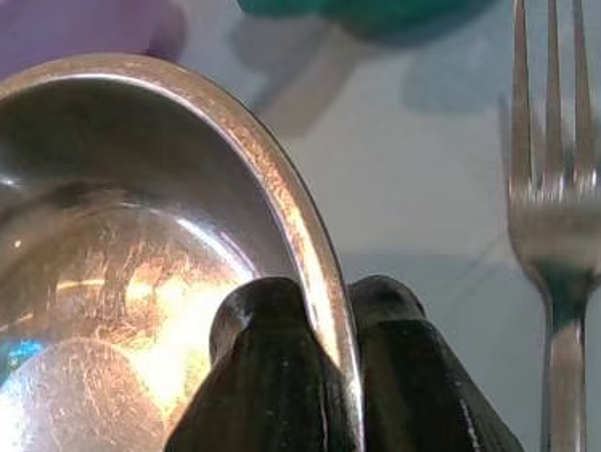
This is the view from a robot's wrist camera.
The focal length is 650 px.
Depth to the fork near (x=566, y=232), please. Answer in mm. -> 129 mm.
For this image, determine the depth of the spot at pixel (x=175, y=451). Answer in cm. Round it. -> The spot at pixel (x=175, y=451) sits about 6 cm away.
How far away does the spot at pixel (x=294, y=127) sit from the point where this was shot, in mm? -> About 181 mm from the camera.
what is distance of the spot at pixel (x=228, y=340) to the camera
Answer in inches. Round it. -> Roughly 3 in from the viewpoint.
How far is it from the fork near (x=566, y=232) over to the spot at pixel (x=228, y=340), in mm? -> About 80 mm.
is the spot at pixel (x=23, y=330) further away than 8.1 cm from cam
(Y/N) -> Y.
